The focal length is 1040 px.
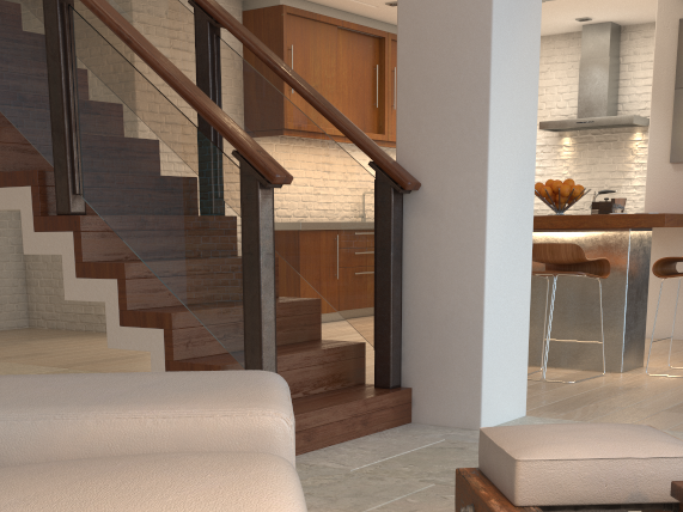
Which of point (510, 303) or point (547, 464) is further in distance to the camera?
point (510, 303)

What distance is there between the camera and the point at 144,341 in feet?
13.9

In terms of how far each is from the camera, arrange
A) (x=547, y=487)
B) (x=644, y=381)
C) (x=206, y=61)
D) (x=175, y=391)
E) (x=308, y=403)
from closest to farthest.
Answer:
1. (x=547, y=487)
2. (x=175, y=391)
3. (x=308, y=403)
4. (x=206, y=61)
5. (x=644, y=381)

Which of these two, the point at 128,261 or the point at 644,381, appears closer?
the point at 128,261

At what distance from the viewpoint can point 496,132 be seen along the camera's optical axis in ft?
14.8

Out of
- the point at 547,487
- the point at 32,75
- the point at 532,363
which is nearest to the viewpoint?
the point at 547,487

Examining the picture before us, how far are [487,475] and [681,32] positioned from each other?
6.59m

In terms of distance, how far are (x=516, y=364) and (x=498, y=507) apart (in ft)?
8.89

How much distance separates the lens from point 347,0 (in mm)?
9894

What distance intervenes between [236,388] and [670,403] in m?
3.40

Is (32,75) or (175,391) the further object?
(32,75)

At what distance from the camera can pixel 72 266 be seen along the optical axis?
4448mm

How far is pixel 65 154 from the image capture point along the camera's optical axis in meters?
4.46

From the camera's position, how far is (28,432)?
2.12 meters

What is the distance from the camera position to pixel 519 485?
81.0 inches

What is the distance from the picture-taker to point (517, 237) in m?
4.69

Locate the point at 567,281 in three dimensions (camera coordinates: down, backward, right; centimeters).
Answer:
(16, -648, 137)

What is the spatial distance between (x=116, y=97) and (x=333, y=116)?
3.14ft

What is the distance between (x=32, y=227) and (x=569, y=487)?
3.14 metres

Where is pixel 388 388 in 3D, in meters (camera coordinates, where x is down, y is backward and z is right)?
(0.58, -4.63, 0.21)

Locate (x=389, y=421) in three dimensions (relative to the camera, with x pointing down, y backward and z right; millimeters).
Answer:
(713, -4517, 210)

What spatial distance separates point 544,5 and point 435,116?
606cm

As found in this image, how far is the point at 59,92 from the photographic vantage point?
446cm
